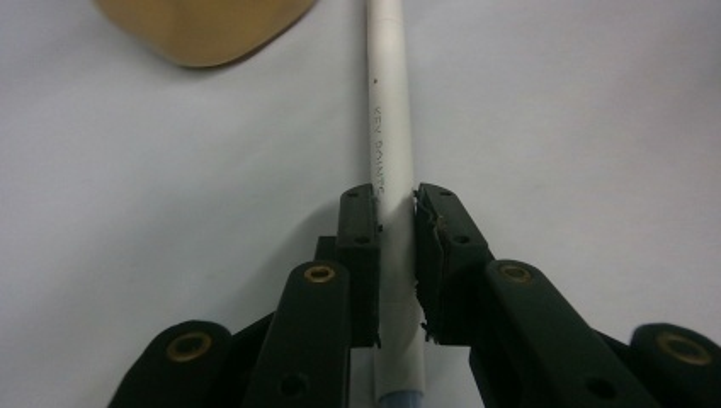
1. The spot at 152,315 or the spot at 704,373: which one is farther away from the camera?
That's the spot at 152,315.
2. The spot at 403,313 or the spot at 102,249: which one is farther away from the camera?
That's the spot at 102,249.
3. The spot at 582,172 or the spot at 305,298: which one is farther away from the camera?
That's the spot at 582,172.
